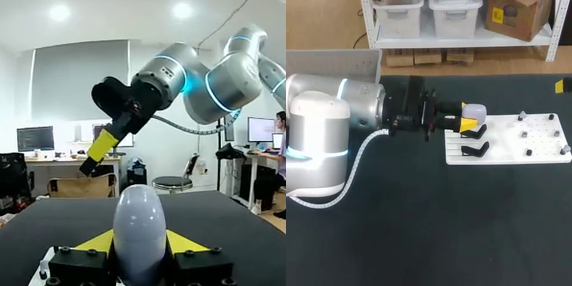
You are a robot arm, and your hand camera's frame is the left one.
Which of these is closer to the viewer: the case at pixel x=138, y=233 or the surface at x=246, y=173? the case at pixel x=138, y=233
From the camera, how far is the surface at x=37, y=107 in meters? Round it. roughly 2.80 metres
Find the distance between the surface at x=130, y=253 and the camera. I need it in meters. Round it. roughly 0.08 metres
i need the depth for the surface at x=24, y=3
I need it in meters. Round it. roughly 1.56 metres
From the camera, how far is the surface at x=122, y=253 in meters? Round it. roughly 0.08 metres
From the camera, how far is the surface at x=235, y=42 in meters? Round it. roughly 0.44 metres
